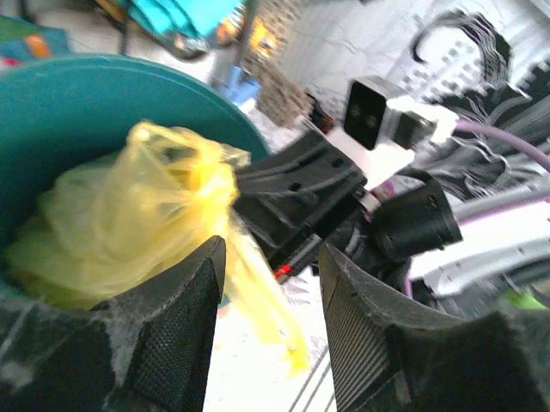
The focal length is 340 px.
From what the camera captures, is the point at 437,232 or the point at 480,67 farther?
the point at 480,67

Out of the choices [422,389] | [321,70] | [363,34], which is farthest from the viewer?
[321,70]

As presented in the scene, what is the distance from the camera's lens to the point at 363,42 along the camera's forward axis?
73.6cm

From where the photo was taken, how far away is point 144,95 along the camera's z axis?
331 mm

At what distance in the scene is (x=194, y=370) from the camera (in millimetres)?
99

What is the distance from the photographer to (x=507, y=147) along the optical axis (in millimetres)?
677

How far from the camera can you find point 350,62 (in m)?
0.78

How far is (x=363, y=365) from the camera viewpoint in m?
0.07

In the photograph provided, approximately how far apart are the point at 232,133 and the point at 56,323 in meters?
0.33

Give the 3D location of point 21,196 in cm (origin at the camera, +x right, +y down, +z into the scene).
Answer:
(-24.2, -1.4, 31.5)

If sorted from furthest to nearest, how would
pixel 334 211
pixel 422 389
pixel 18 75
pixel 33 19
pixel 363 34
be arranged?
pixel 363 34, pixel 33 19, pixel 18 75, pixel 334 211, pixel 422 389

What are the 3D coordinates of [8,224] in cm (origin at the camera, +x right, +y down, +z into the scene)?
(-25.3, 1.3, 31.3)

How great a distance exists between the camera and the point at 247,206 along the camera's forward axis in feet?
0.66

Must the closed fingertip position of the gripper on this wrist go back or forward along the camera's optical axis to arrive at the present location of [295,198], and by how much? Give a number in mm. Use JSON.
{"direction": "forward", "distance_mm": 59}

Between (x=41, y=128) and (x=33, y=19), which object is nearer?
(x=41, y=128)

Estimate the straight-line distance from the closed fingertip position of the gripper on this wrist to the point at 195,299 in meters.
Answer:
0.06

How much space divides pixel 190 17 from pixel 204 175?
12.82 inches

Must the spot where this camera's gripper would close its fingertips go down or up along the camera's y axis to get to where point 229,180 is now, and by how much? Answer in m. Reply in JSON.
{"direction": "up", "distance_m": 0.033}

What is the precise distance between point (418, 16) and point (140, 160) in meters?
0.68

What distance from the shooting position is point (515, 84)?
0.61 m

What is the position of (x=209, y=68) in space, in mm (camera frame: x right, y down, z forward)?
(-117, -255, 592)

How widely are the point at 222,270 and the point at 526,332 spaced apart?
12.0 centimetres

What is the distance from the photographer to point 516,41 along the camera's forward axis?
1.910 feet

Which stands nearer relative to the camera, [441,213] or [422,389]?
[422,389]

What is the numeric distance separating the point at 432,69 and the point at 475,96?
10.1 centimetres

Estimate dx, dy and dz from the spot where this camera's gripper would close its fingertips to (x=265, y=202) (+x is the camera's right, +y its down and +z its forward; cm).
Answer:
(-0.4, -2.0, 5.2)
